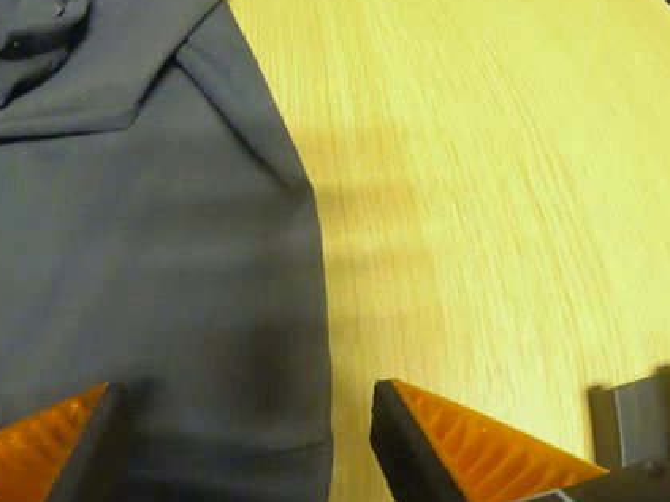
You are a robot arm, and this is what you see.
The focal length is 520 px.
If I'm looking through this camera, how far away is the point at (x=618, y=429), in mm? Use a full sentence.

The camera sees the point at (x=618, y=429) at a depth of 180 millimetres.

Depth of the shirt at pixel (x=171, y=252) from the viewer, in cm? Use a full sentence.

The shirt at pixel (x=171, y=252) appears at a camera distance of 21.7 centimetres.

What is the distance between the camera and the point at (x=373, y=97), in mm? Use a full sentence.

The point at (x=373, y=97) is at a depth of 271 millimetres.

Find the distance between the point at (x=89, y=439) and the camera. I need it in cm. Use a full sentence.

The point at (x=89, y=439) is at a depth of 11.0 centimetres.

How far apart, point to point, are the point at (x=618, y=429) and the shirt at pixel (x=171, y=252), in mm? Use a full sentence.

The vector from the point at (x=618, y=429) to the shirt at pixel (x=171, y=252) has a length of 217 millimetres.

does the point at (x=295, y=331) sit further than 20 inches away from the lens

no

